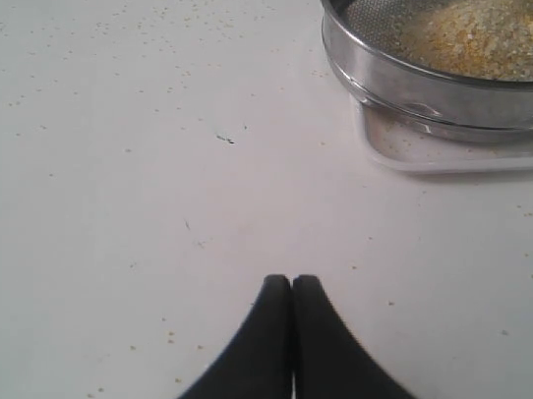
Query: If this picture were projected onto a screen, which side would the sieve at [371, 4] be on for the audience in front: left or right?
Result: right
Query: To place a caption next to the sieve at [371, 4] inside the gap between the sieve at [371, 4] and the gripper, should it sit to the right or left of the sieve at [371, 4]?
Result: left
